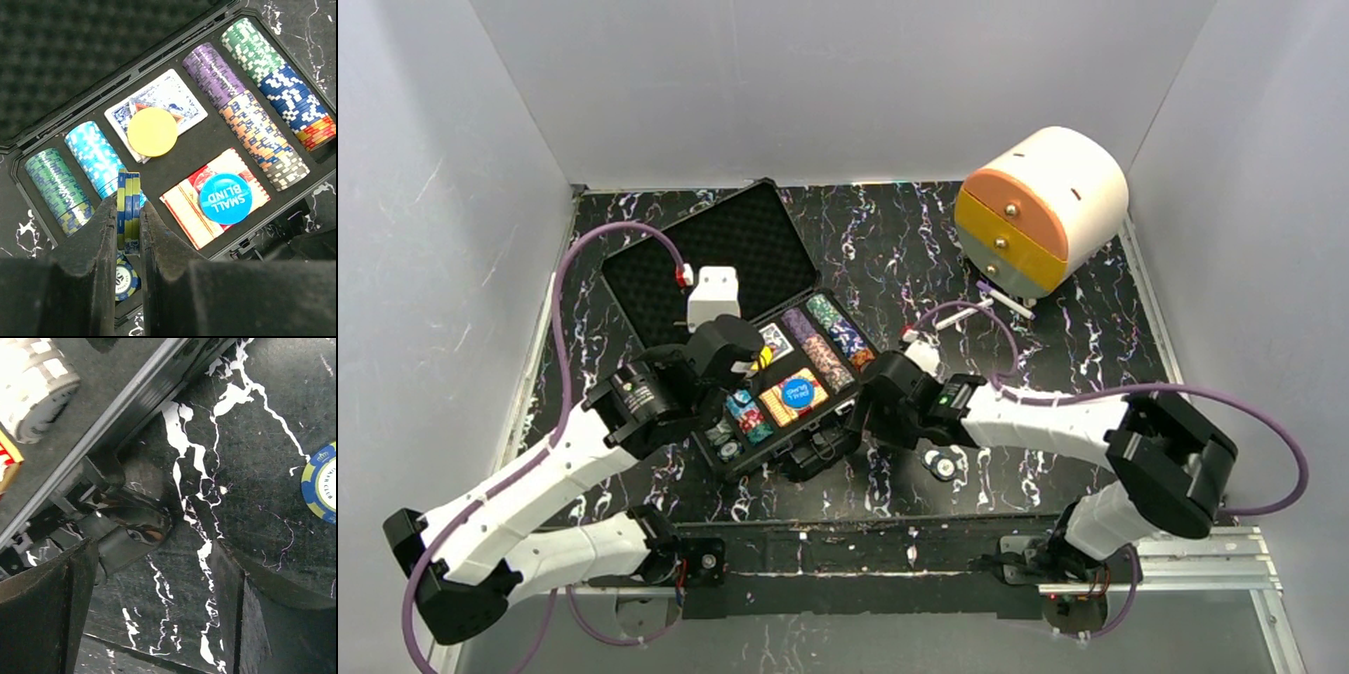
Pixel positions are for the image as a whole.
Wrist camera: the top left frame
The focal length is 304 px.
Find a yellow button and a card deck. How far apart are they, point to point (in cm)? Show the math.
Yellow button: at (152, 131), depth ≈ 30.2 cm
Card deck: at (178, 94), depth ≈ 32.2 cm
Offset across the image ≈ 5.1 cm
Depth offset = 32.2 − 30.2 = 2.0 cm
Total distance = √(offset across the image² + depth offset²) = √(5.1² + 2.0²) = 5.5 cm
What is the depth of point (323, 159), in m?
0.32
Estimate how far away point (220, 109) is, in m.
0.32
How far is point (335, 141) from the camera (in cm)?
32.4
